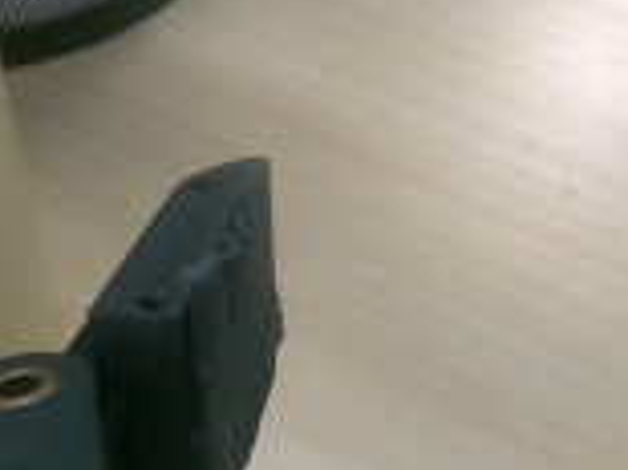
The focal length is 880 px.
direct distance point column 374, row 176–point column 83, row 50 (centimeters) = 11.5
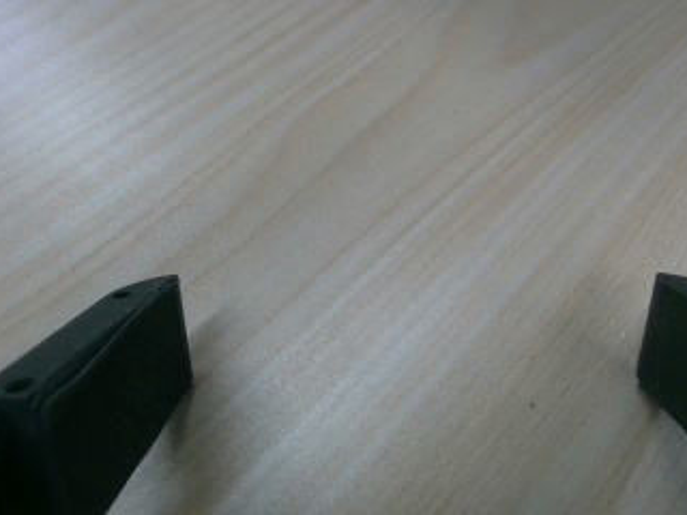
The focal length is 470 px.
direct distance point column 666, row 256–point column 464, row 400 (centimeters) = 7.0
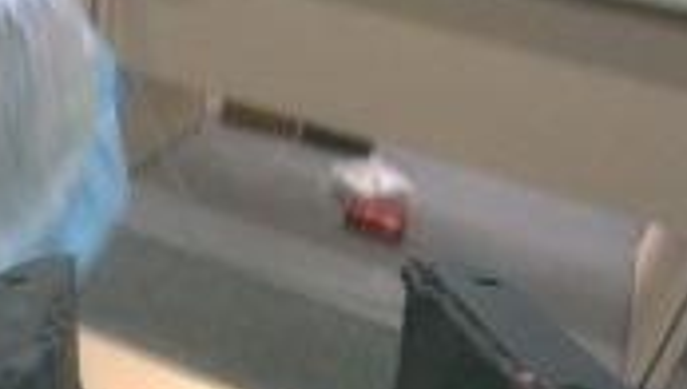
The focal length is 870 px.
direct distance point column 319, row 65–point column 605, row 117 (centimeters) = 46.3
